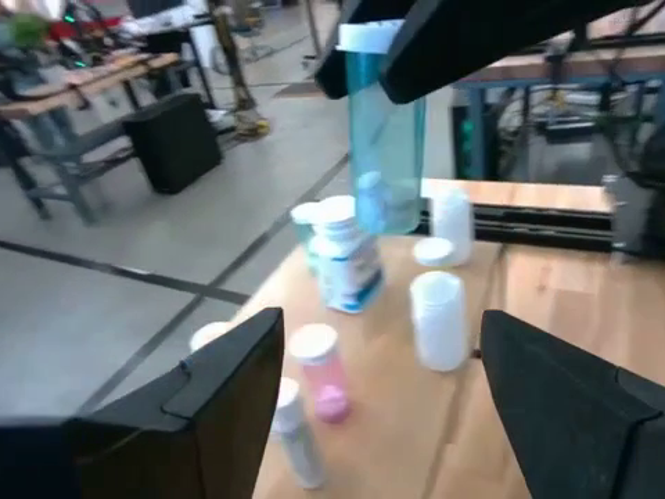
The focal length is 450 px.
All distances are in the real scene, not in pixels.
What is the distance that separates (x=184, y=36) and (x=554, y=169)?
3341 mm

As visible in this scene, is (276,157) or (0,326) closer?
(0,326)

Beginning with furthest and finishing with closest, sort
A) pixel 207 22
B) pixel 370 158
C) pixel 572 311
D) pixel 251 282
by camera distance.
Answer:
pixel 207 22
pixel 251 282
pixel 572 311
pixel 370 158

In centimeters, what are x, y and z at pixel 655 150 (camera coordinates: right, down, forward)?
(37.6, -11.5, 50.3)

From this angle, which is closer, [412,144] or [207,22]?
[412,144]

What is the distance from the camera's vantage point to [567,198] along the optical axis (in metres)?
0.690

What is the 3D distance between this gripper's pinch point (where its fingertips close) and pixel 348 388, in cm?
20.1

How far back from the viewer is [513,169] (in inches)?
89.10

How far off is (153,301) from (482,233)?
1.886m

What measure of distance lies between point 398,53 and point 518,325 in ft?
0.255

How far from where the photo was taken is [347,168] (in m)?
3.039

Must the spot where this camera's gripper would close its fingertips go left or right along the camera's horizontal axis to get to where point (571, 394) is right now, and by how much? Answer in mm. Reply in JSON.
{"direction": "right", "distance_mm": 23}

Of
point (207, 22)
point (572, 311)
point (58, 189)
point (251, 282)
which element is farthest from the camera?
point (207, 22)

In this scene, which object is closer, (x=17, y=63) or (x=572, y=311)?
(x=572, y=311)

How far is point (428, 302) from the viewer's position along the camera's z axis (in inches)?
10.50

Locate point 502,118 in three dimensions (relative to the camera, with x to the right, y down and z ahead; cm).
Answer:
(85.3, -65.8, 222.0)

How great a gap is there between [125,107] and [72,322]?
2479 mm

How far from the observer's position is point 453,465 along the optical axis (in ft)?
1.269

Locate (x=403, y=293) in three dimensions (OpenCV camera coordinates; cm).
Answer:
(5.8, 3.6, 36.4)

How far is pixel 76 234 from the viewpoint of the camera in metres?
3.024

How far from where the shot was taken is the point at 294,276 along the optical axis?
419 millimetres

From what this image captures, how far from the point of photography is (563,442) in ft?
0.235

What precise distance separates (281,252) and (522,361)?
2.260 m

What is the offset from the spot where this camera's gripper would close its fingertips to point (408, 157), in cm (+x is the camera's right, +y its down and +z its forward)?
(1.1, -5.0, 3.9)

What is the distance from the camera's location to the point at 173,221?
9.569 feet

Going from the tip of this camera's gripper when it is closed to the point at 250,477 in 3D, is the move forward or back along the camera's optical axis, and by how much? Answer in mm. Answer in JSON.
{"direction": "back", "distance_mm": 27}

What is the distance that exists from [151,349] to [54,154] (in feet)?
6.473
